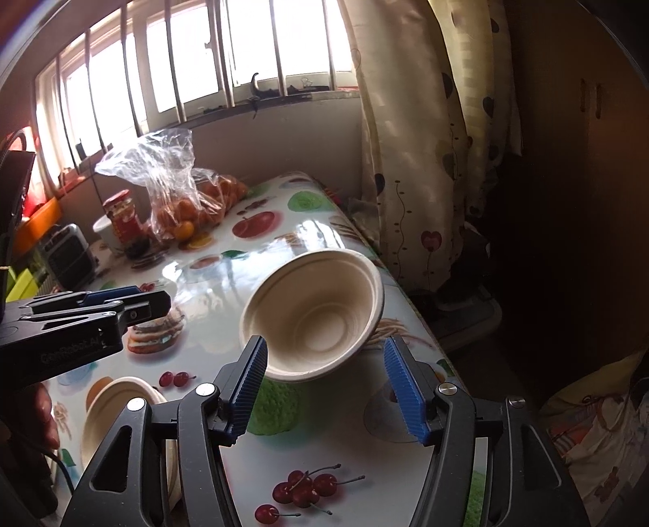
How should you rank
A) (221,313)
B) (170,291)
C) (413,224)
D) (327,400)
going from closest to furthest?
(327,400), (221,313), (170,291), (413,224)

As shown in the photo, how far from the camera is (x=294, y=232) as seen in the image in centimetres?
38.0

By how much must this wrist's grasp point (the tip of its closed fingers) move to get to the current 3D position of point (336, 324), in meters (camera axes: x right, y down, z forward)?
(0.010, 0.009, 0.104)

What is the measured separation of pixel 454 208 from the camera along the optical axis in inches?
16.37

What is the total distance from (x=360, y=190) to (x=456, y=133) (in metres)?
0.384

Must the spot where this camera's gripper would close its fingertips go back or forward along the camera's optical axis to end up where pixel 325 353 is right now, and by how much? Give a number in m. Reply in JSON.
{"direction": "forward", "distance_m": 0.086}

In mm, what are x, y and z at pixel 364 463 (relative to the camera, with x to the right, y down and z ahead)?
(29, 136, 142)

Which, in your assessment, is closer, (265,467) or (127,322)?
(127,322)

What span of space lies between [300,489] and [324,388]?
0.090m

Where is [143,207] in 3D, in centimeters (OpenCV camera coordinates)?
(-53.7, -20.3, 58.4)

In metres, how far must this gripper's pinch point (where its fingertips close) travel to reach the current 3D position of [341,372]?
0.091

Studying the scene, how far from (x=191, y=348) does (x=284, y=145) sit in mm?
553

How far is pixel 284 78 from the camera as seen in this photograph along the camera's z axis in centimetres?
49.7

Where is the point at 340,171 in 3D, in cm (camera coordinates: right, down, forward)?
(4.9, -29.8, 67.1)

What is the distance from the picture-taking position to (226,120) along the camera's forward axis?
1.690 feet

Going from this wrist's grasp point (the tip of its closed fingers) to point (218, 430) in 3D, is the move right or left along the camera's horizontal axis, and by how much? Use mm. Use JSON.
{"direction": "left", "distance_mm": 33}

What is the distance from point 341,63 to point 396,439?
81.3cm

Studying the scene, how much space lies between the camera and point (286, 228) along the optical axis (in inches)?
15.54

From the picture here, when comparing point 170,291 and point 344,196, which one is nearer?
point 170,291

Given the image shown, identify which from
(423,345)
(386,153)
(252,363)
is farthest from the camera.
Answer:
(386,153)

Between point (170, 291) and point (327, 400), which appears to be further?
point (170, 291)

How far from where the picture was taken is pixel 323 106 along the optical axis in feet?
1.817

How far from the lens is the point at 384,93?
351 mm

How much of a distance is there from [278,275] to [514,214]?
0.760 metres

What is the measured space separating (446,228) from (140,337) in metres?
0.526

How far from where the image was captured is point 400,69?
0.314 m

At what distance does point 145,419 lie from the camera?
0.054 metres
